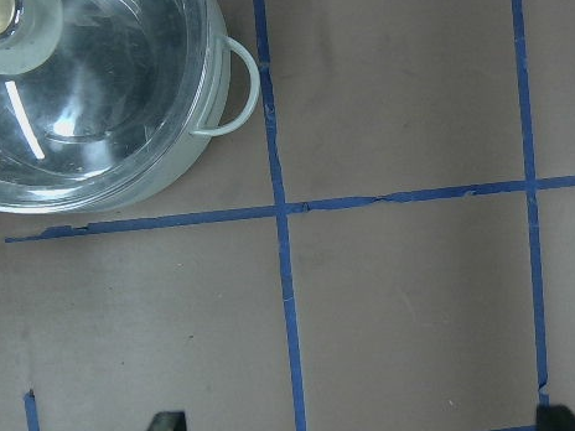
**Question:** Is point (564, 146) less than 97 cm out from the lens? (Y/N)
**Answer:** Y

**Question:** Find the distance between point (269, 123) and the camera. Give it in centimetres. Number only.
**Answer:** 52.1

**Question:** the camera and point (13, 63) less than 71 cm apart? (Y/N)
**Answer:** Y

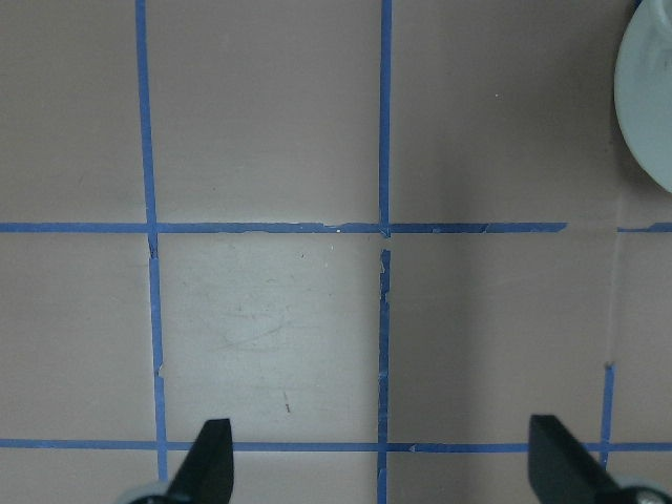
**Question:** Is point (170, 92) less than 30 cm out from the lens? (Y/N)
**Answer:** N

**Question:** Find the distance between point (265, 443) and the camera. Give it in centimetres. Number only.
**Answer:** 52.4

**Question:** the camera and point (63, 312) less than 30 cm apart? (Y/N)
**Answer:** N

